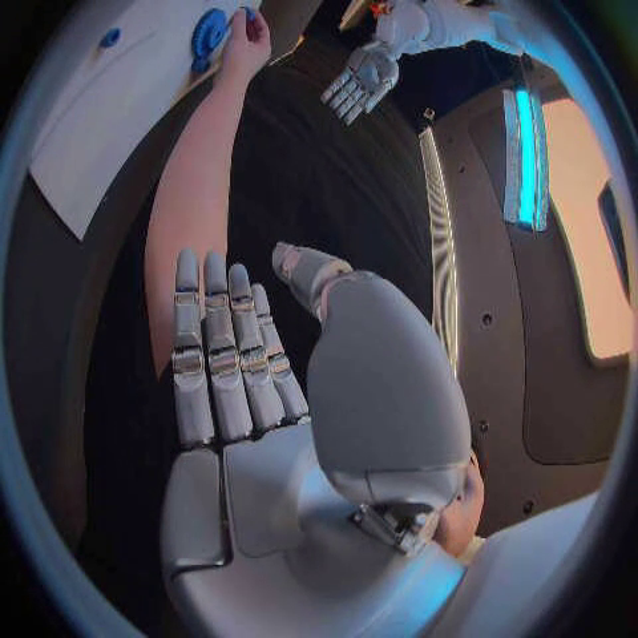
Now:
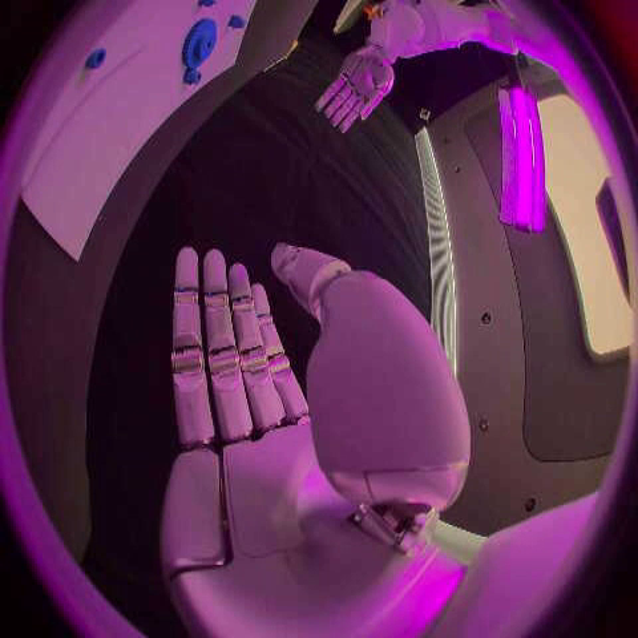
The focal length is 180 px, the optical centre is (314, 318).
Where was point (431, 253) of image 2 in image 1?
[433, 253]
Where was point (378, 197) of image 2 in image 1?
[381, 195]
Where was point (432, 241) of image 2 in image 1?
[435, 241]
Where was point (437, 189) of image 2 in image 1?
[441, 189]
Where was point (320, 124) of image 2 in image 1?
[325, 119]
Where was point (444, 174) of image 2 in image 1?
[448, 175]
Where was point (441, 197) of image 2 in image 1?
[445, 197]
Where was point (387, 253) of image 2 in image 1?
[390, 251]
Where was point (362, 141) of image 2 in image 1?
[366, 139]
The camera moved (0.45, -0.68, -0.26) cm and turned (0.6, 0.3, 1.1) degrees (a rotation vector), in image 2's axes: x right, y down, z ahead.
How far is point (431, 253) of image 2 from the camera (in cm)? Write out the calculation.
In image 1: (433, 253)
Lens distortion: too large to triangulate
Estimated depth ≈ 153.8 cm
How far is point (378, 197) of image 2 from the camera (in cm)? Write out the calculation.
In image 1: (381, 195)
Lens distortion: too large to triangulate
Estimated depth ≈ 113.5 cm
